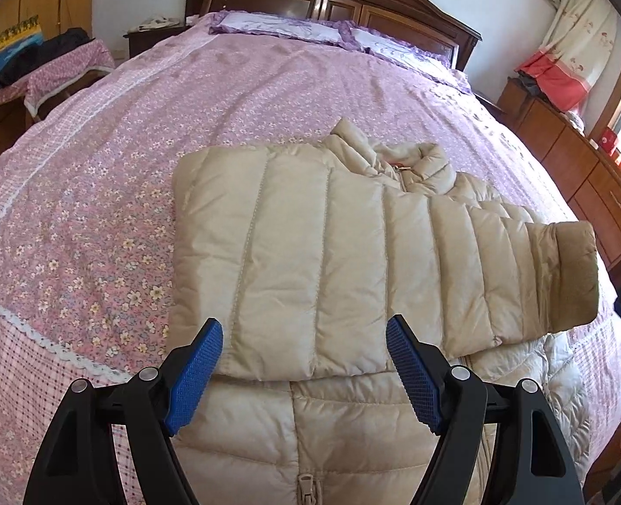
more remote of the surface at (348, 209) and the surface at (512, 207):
surface at (512, 207)
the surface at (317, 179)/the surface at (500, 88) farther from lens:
surface at (500, 88)
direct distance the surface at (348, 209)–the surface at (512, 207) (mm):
260
